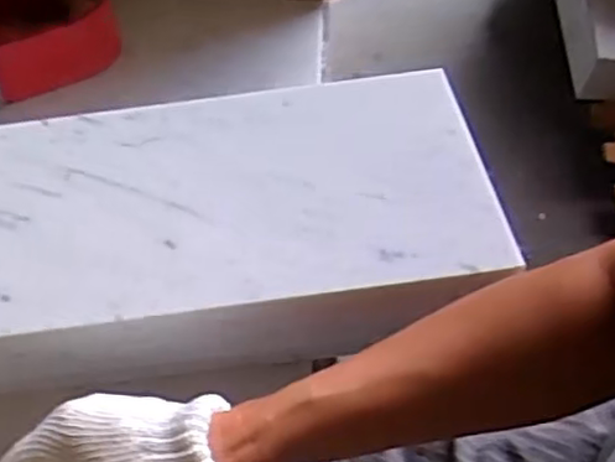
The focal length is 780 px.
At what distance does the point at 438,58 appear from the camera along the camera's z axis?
188.9 centimetres

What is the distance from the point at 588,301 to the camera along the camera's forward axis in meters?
0.379

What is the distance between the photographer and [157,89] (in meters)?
0.664

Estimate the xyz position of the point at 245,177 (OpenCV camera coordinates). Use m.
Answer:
(-0.038, -0.032, 0.465)

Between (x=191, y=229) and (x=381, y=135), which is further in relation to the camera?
(x=381, y=135)

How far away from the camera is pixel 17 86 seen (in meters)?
0.611

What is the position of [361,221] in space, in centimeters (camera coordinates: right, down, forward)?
(2.9, -0.6, 45.0)

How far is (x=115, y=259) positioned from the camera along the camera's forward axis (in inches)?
16.70

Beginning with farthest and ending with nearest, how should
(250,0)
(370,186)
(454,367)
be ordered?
(250,0), (370,186), (454,367)

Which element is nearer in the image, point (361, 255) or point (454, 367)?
point (454, 367)

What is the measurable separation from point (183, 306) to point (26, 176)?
13.1 cm

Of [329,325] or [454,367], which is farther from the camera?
[329,325]

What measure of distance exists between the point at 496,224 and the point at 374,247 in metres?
0.070

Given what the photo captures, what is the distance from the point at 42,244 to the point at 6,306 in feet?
0.137

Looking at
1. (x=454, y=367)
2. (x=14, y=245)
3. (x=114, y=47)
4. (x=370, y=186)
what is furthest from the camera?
(x=114, y=47)

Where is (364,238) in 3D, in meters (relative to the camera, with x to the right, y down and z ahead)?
(0.030, 0.004, 0.444)

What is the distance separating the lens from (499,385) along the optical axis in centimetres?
38.1

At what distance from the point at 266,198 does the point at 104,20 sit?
260mm

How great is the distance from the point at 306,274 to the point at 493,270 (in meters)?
0.100

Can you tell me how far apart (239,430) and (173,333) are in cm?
9.1

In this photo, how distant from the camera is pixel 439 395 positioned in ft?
1.234

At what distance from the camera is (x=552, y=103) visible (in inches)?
61.06

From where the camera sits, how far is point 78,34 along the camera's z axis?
0.608 m
